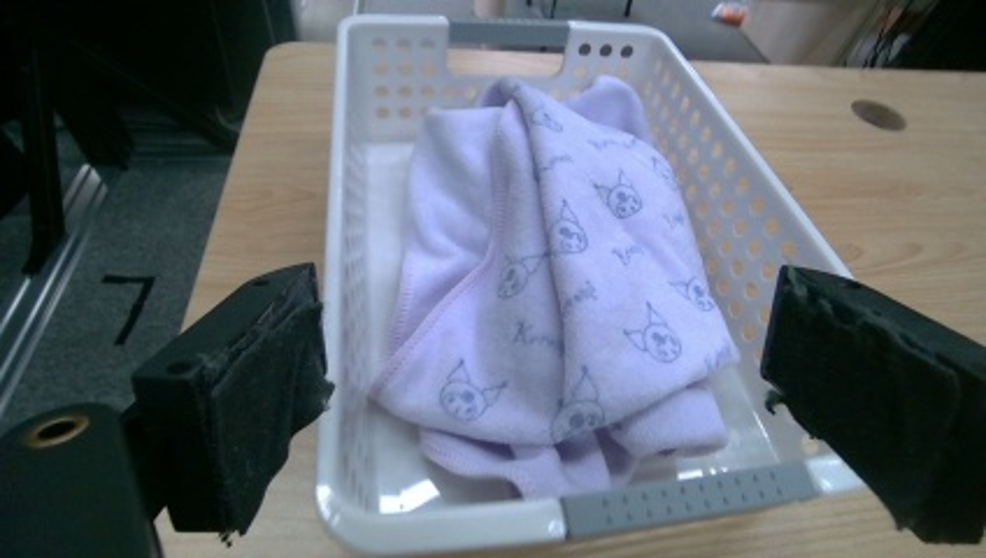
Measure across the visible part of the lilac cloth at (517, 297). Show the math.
Physical span ≈ 16.4 cm
Endpoints: (391, 342), (691, 235)
Span in pixels = √((691 - 391)² + (342 - 235)²) = 319 px
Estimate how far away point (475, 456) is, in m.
0.212
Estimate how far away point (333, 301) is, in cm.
17.3
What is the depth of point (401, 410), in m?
0.216
